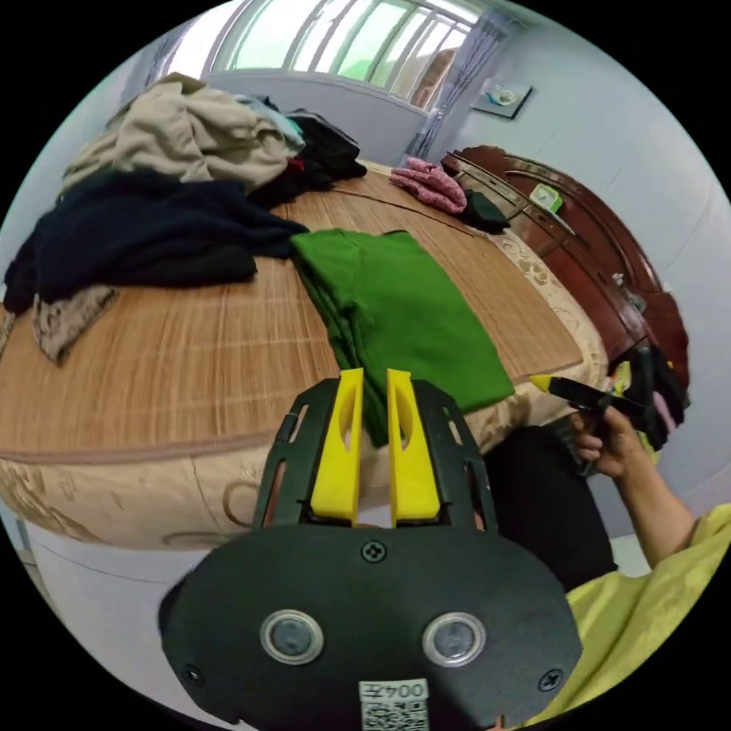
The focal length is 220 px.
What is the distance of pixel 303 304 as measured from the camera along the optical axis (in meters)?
0.388

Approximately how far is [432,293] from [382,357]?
215 millimetres

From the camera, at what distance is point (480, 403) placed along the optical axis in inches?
14.01

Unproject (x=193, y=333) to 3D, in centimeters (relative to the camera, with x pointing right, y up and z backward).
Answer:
(-25.7, 5.1, -28.0)

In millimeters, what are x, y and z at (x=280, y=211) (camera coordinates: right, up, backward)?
(-260, 468, -570)

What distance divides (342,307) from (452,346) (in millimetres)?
213

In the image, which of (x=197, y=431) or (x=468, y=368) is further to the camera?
(x=468, y=368)

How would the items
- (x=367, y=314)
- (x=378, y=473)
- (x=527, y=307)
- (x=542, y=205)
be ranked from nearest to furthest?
1. (x=378, y=473)
2. (x=367, y=314)
3. (x=527, y=307)
4. (x=542, y=205)

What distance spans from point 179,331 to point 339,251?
32.3 cm

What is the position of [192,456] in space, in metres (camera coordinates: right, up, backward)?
(-0.200, -0.101, -0.199)

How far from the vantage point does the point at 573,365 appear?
725 mm

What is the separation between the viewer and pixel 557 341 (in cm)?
76.2

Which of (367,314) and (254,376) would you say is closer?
(254,376)

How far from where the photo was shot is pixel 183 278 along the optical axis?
306mm

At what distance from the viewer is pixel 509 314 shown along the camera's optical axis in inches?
26.96

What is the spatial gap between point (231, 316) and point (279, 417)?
0.189m

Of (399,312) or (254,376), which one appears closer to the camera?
(254,376)

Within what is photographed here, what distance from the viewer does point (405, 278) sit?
0.437 meters

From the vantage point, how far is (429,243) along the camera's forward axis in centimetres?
77.0

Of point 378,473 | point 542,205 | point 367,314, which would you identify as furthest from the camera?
point 542,205

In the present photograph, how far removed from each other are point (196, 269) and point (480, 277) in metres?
0.892

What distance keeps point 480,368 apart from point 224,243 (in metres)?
0.554

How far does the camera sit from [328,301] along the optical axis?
0.360 metres
